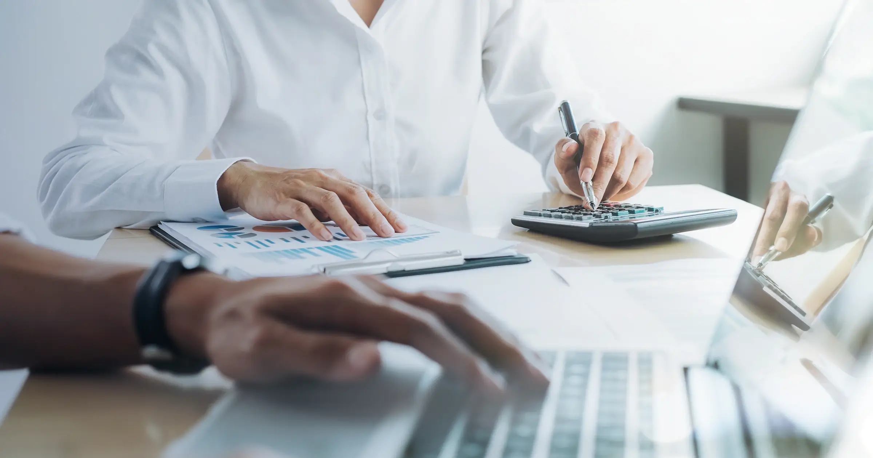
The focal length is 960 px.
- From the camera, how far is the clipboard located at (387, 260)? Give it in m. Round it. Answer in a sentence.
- The distance between the lens and the clipboard located at (387, 260) is 0.69 meters.
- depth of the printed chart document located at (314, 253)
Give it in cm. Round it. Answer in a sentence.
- From where the picture was taken, the printed chart document located at (314, 253) is about 72 centimeters away.
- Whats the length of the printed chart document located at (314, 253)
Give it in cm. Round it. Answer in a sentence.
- The real-world length of the printed chart document located at (314, 253) comes to approximately 28 centimeters.
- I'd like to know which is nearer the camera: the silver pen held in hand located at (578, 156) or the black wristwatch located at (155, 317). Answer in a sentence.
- Comparing how far the silver pen held in hand located at (578, 156) and the black wristwatch located at (155, 317) are from the camera, the nearer is the black wristwatch.
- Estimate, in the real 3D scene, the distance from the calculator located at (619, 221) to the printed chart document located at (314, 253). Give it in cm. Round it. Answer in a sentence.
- Taking depth into account, the calculator located at (619, 221) and the printed chart document located at (314, 253) are 25 centimeters apart.
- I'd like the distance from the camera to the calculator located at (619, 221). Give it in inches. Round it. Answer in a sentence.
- The camera sees the calculator located at (619, 221) at a depth of 31 inches.
